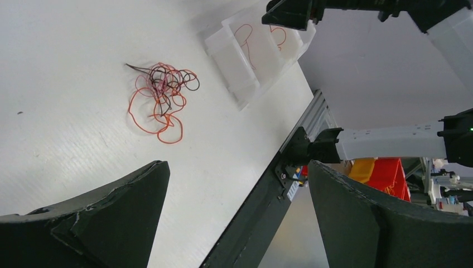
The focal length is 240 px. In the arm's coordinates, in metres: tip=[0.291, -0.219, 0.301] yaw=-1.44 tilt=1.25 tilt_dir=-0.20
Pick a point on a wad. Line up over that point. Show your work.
Wad: pixel (162, 85)
Where the gripper would land: (102, 182)
Gap right in the image ~ 0.072 m
Gap up in the image ~ 0.171 m
Image right, in the arm's axes = (cos(yaw), sin(yaw)) = (cos(-1.44), sin(-1.44)) = (0.130, -0.991)
Image up, in the arm's axes = (-sin(yaw), cos(yaw)) = (0.991, 0.130)
Move = gap right * image right + gap up * image up = 0.072 * (0.130, -0.991) + 0.171 * (0.991, 0.130) = (0.179, -0.049) m
Goal = tip + move = (0.291, -0.219) + (0.179, -0.049) = (0.470, -0.268) m
Distance to move = sqrt(0.179**2 + (-0.049)**2) = 0.186 m
Lined up already (within 0.02 m)? 0.186 >= 0.02, so no
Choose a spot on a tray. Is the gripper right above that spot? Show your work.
Tray: pixel (240, 84)
Where the gripper would land: (102, 182)
Gap right in the image ~ 0.227 m
Gap up in the image ~ 0.214 m
Image right, in the arm's axes = (cos(yaw), sin(yaw)) = (cos(-1.44), sin(-1.44)) = (0.130, -0.991)
Image up, in the arm's axes = (-sin(yaw), cos(yaw)) = (0.991, 0.130)
Move = gap right * image right + gap up * image up = 0.227 * (0.130, -0.991) + 0.214 * (0.991, 0.130) = (0.242, -0.197) m
Goal = tip + move = (0.291, -0.219) + (0.242, -0.197) = (0.533, -0.416) m
Distance to move = sqrt(0.242**2 + (-0.197)**2) = 0.312 m
Lined up (within 0.02 m)? 0.312 >= 0.02, so no
